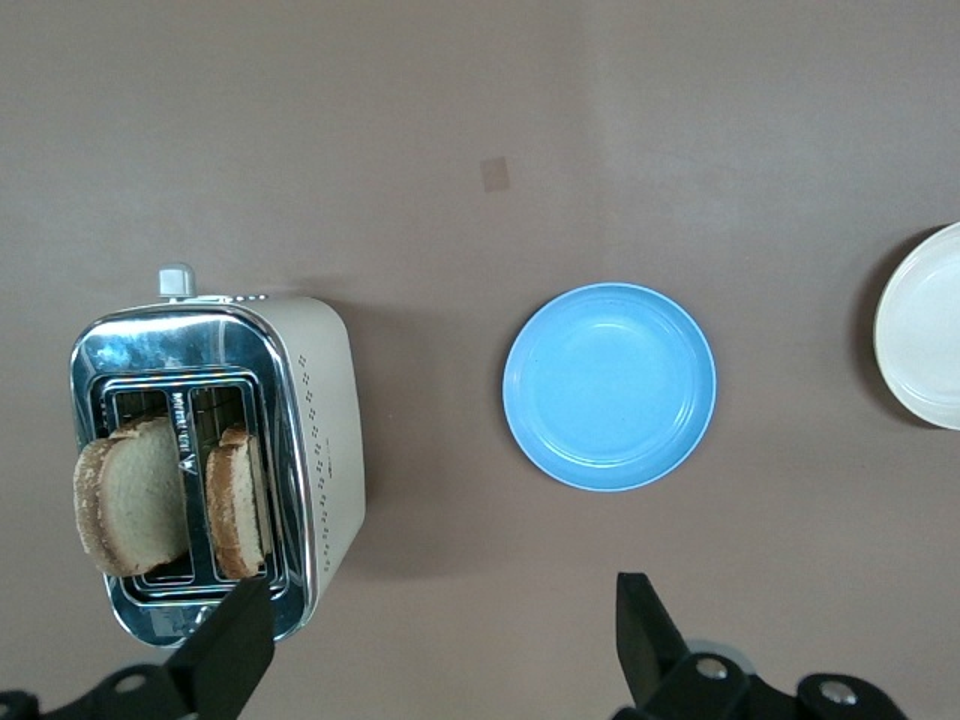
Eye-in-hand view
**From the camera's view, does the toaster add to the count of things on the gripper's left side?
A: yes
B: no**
A: yes

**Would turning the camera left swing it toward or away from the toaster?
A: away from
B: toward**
B: toward

